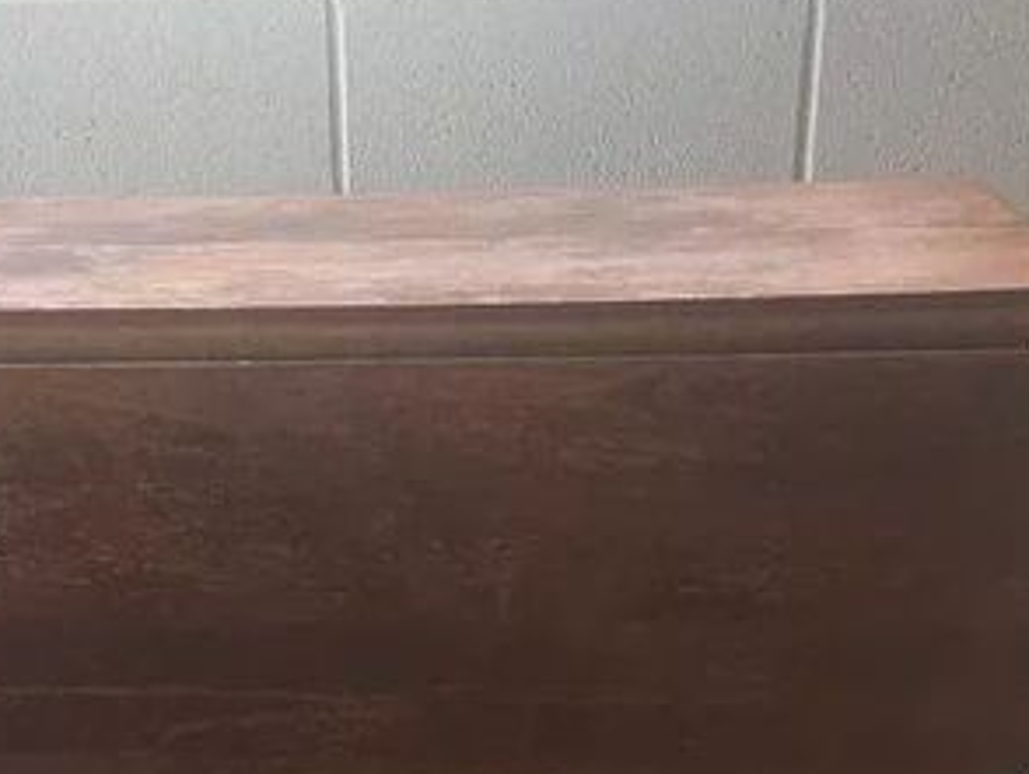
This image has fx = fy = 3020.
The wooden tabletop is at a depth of 1.56 m.
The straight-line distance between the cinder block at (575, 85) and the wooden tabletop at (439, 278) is 0.76 m.
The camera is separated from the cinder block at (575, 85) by 2.27 m.
